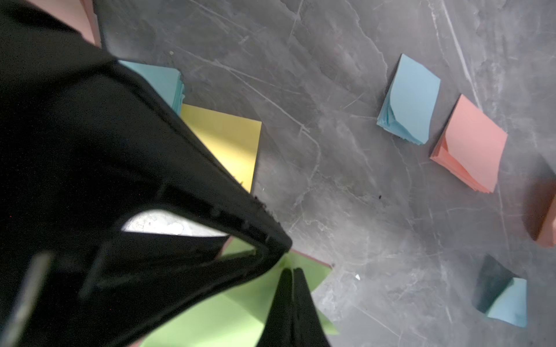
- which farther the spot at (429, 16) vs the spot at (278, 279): the spot at (429, 16)
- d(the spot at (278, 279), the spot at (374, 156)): 15.2 centimeters
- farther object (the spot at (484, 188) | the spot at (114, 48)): the spot at (484, 188)
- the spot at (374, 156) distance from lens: 19.5 centimeters
